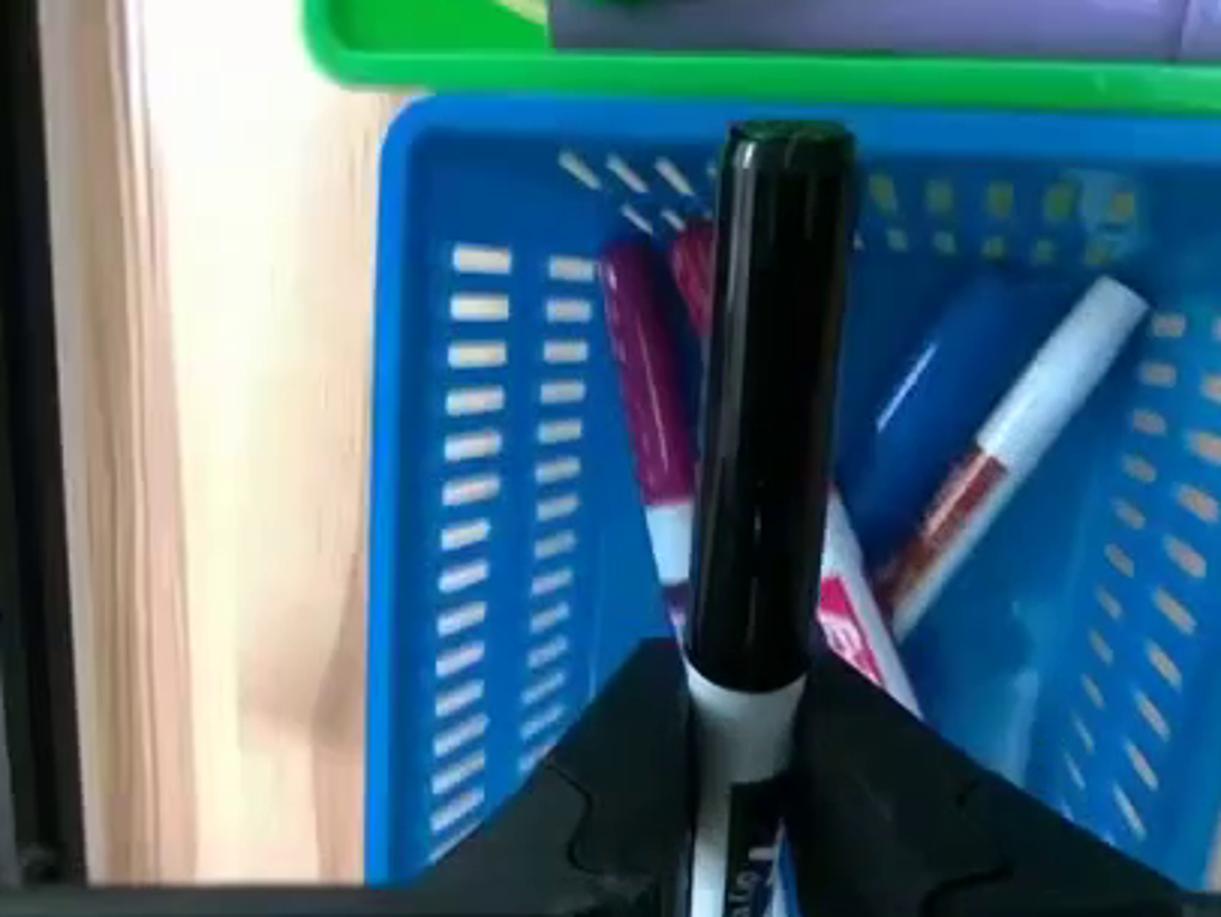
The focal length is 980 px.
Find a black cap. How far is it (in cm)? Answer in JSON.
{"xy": [789, 157], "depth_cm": 6.7}
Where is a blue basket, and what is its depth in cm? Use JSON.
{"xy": [1084, 650], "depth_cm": 15.6}
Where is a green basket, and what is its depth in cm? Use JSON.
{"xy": [401, 31], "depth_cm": 13.2}
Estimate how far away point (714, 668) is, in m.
0.082
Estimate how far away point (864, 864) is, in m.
0.074
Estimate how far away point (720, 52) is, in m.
0.146
